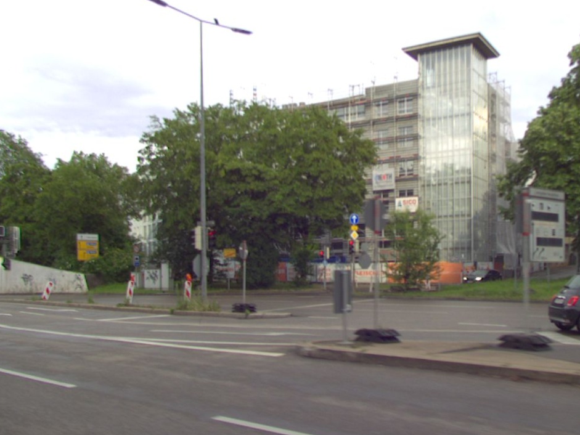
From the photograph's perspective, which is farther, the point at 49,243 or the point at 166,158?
the point at 49,243

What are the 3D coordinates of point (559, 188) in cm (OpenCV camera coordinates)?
(1477, -157, 3301)

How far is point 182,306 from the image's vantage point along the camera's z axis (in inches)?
942

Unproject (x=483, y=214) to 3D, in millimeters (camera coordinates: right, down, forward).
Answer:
(19580, -296, 61130)

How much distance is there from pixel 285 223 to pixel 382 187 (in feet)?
64.4

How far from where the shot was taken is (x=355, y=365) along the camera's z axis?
9.14m

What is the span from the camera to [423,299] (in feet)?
99.7

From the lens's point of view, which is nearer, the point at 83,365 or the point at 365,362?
the point at 365,362

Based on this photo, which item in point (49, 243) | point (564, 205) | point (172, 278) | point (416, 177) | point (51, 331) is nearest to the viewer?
point (51, 331)

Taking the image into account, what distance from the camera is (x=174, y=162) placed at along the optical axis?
4839 centimetres

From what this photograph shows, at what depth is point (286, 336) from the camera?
1468 cm

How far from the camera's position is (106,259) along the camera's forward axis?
60.9 m

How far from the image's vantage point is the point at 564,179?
111ft

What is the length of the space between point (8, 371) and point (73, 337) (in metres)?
5.66

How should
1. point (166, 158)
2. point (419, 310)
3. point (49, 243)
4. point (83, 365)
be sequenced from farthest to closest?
point (49, 243)
point (166, 158)
point (419, 310)
point (83, 365)

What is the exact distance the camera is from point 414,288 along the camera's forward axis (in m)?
32.8

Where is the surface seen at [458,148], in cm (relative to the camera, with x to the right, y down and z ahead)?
(1642, -645, 5955)

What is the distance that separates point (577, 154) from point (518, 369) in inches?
1172

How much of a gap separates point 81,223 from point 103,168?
10.9 meters

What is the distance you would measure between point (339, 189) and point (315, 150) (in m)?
7.78

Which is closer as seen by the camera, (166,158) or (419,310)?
(419,310)

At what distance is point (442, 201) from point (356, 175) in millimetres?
14313

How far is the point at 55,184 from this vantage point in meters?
63.4
